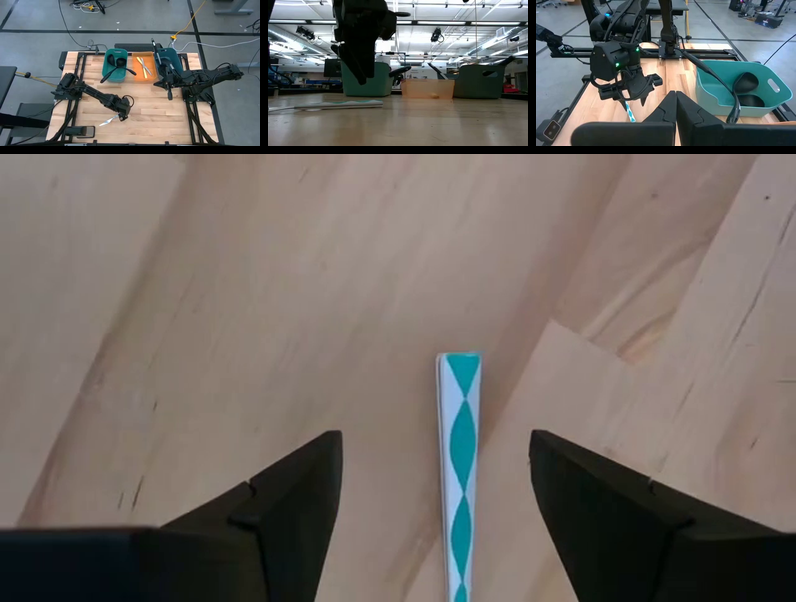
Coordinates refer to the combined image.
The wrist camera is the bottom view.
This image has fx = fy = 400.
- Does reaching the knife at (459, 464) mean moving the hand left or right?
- right
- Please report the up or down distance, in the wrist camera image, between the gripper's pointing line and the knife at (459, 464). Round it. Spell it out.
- down by two centimetres
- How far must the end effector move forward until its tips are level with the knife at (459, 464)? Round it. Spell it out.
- three centimetres
